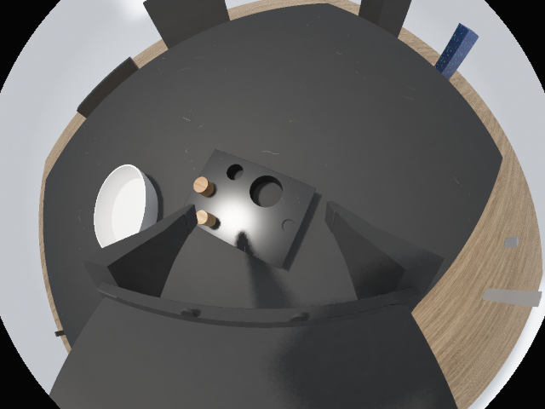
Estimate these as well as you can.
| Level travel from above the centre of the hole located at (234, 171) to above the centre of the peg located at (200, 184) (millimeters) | 43 |
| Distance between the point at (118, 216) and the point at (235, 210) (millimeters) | 245 |
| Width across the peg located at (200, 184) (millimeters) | 20 |
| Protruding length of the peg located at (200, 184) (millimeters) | 19 |
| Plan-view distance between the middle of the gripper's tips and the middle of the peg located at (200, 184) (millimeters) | 93 |
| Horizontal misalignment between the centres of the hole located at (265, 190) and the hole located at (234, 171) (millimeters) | 49 |
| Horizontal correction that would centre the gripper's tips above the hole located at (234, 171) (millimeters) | 80 |
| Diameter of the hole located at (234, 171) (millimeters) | 23 |
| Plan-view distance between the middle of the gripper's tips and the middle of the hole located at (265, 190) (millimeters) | 40 |
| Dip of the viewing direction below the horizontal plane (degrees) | 76 |
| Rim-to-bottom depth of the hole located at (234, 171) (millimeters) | 20 |
